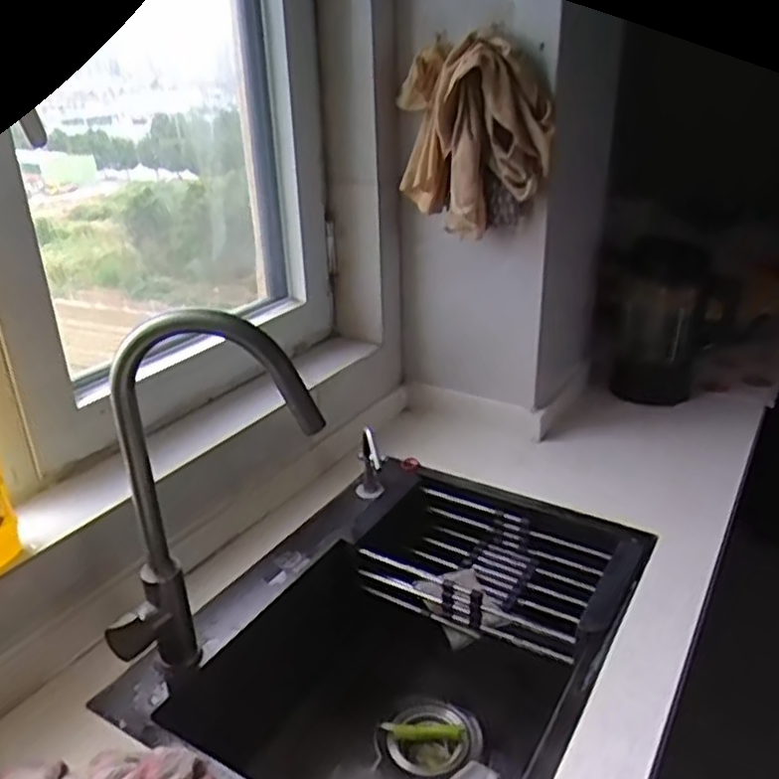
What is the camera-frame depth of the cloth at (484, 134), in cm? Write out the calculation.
Edges: (475, 31), (475, 238)
Real size across the line of sight ≈ 29.7 cm
Apparent size = 238 - 31 = 207 px
Focal length ≈ 710 px
Depth = focal length * real size / apparent size = 710 * 29.7 / 207 = 101.9 cm
